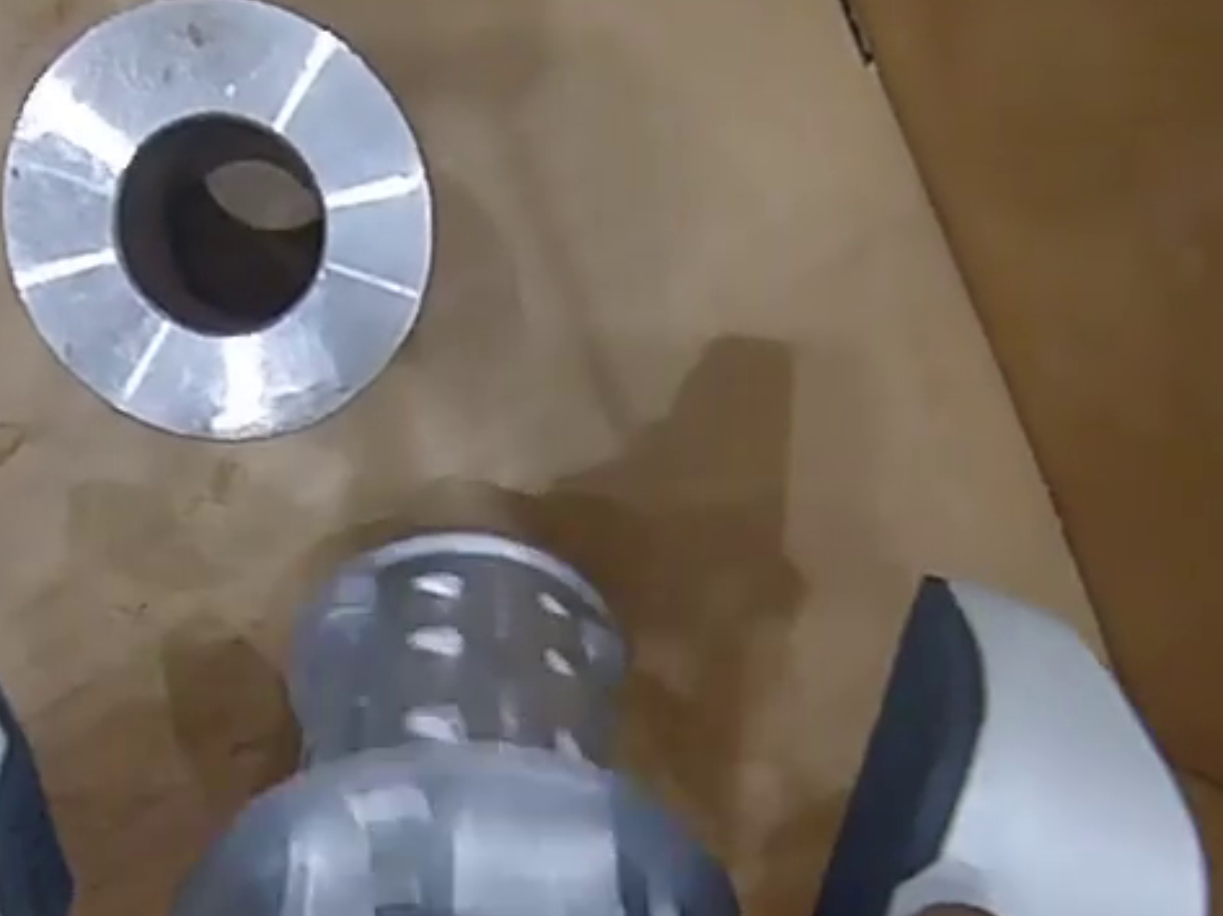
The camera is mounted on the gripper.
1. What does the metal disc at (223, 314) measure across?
5 cm.
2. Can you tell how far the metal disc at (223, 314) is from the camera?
15 cm.
